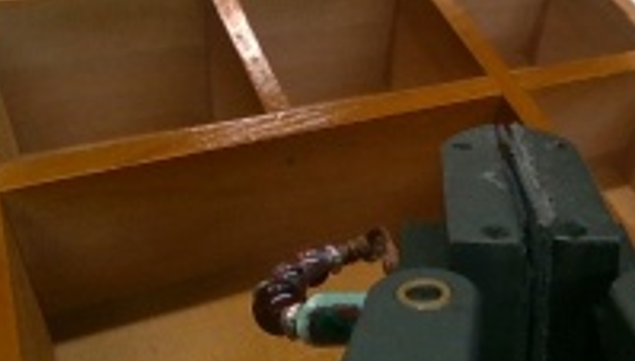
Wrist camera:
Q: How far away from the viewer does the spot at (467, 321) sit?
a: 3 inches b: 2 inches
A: a
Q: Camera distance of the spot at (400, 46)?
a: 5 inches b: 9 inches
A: b
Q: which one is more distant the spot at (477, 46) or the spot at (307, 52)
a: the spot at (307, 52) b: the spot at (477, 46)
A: a
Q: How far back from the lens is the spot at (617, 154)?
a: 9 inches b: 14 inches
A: a
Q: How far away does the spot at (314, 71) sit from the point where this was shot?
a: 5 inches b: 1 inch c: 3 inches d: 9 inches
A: d
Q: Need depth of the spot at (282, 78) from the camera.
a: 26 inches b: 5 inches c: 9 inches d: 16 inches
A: c
